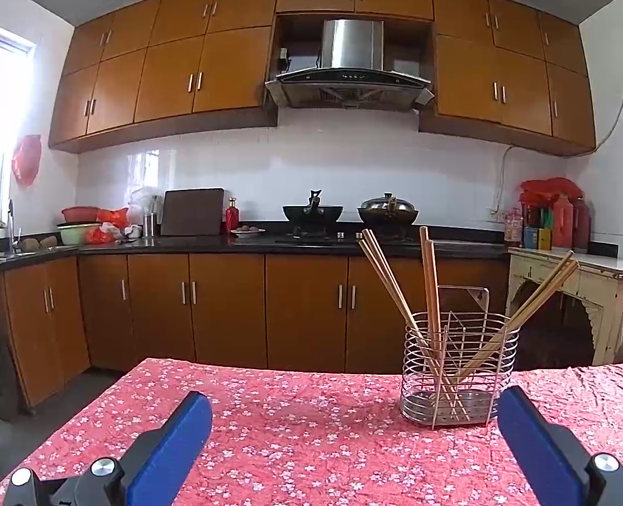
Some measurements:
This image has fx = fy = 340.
Operator: The cream side table @ (619, 288) or the spot at pixel (331, 186): which one is nearer the camera?
a: the cream side table @ (619, 288) b: the spot at pixel (331, 186)
Robot: a
Operator: How far from the camera would you say the stove @ (342, 239) is?
a: 3.64 m b: 7.94 m c: 1.67 m
Robot: c
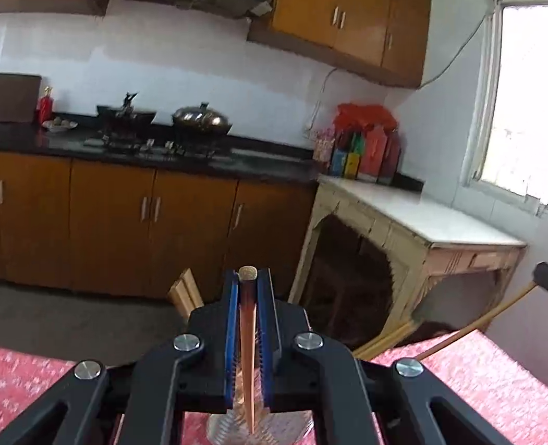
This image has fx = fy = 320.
Operator: The spot at pixel (497, 150) or the kitchen counter @ (41, 139): which one is nearer the camera?
a: the kitchen counter @ (41, 139) b: the spot at pixel (497, 150)
Robot: a
Operator: How far from the camera would you say the spot at pixel (61, 71) is?
a: 2.23 m b: 1.39 m
Robot: b
